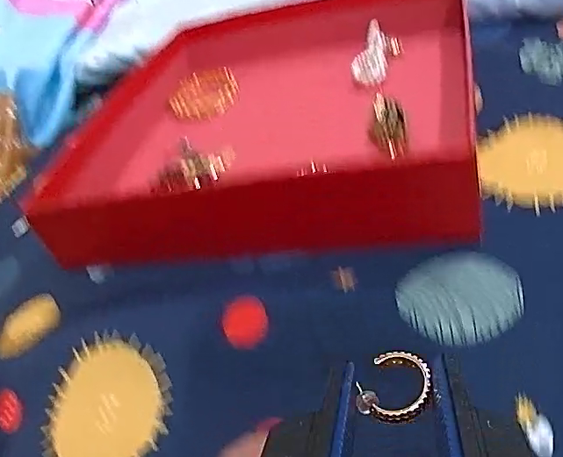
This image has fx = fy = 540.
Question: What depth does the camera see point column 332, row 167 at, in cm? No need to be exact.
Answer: About 21 cm

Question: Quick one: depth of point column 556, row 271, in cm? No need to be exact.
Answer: About 20 cm

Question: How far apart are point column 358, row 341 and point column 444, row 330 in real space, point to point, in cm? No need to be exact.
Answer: About 3 cm

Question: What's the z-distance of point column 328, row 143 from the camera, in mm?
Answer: About 323 mm

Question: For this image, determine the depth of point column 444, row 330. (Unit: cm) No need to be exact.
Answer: About 20 cm

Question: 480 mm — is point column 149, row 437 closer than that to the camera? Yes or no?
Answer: Yes

